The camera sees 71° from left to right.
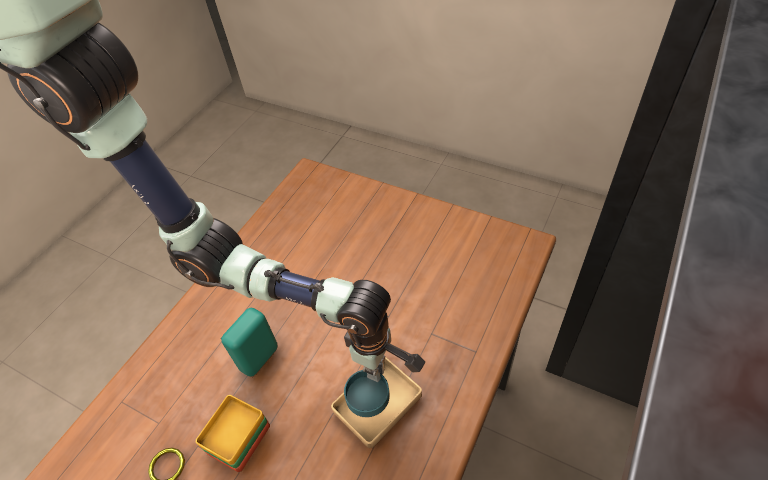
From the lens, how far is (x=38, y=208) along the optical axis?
2512 mm

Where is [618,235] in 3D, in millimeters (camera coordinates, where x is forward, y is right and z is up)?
(1371, 600, 12)

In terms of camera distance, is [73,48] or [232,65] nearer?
[73,48]

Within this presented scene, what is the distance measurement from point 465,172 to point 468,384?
1731mm

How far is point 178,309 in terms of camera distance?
133.5 cm

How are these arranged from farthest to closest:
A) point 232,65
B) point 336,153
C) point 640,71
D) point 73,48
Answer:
point 232,65 > point 336,153 > point 640,71 > point 73,48

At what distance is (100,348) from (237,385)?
1354 millimetres

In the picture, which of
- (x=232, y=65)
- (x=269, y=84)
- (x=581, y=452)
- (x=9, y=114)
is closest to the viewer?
(x=581, y=452)

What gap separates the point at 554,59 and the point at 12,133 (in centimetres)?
230.8

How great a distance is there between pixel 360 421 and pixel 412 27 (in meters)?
1.850

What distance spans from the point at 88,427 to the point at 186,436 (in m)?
0.224

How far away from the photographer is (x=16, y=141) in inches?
91.50

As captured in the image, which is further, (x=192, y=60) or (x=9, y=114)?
(x=192, y=60)

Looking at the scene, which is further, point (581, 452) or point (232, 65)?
point (232, 65)

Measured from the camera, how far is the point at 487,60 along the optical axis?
233.8 cm

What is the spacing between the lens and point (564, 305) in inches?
86.70

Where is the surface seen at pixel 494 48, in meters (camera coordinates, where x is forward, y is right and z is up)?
(2.281, 0.470, 0.814)

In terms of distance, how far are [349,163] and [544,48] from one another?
3.717 feet

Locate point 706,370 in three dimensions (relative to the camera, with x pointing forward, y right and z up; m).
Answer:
(0.454, 0.273, -0.110)

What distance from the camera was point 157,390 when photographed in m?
1.199

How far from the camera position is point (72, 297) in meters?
2.415

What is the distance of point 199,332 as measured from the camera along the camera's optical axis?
1288 millimetres

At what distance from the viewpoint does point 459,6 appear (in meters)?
2.217
